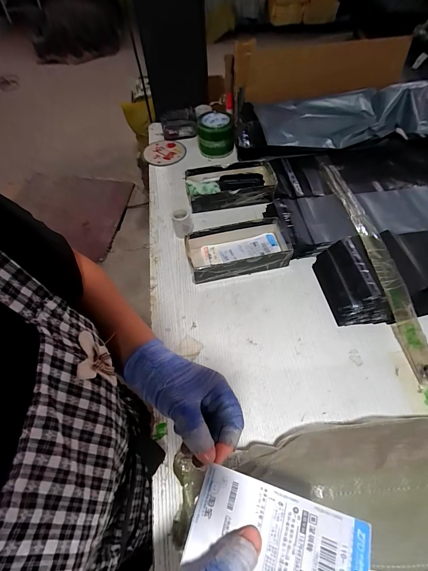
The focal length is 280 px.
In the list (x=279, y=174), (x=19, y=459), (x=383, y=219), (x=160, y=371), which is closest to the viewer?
(x=19, y=459)

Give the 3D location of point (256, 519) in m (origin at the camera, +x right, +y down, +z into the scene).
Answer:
(0.034, 0.191, 0.232)

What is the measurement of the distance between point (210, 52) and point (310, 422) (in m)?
1.95

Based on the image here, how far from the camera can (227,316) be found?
0.57 metres

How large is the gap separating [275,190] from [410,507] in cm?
62.9

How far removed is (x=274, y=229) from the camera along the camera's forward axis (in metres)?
0.65

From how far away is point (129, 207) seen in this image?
194.6cm

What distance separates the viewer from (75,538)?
0.20 meters

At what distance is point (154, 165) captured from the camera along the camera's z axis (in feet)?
2.77

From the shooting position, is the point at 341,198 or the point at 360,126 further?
the point at 360,126

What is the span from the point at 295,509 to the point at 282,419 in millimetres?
241

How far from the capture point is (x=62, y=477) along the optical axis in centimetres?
19.7

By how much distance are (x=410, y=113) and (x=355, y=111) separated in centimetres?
16.0

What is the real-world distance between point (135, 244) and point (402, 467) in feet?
5.47

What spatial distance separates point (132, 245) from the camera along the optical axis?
1775 mm

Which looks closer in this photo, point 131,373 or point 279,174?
point 131,373

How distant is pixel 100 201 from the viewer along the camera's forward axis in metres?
1.99

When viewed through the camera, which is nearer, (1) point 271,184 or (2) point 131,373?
(2) point 131,373

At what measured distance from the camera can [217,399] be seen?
28.8cm

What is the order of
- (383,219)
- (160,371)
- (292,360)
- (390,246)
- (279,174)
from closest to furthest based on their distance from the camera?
(160,371) → (292,360) → (390,246) → (383,219) → (279,174)

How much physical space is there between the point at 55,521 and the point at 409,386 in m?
0.53

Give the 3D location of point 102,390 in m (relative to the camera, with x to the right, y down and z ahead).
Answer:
(-0.097, 0.091, 0.246)

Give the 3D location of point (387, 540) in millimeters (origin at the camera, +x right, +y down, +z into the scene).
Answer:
(197, 290, 322)
